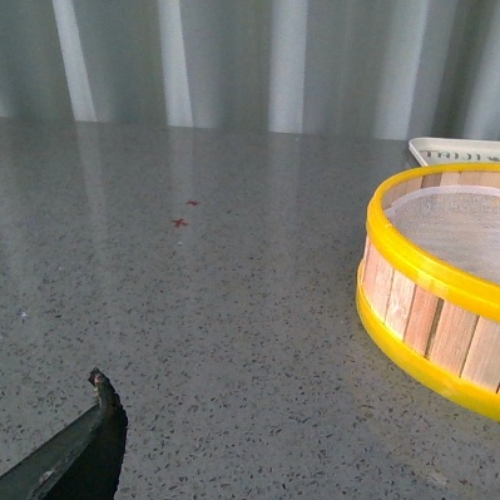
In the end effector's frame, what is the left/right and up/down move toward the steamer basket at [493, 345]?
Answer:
0.085 m right, 0.057 m down
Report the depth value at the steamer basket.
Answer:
around 0.224 m
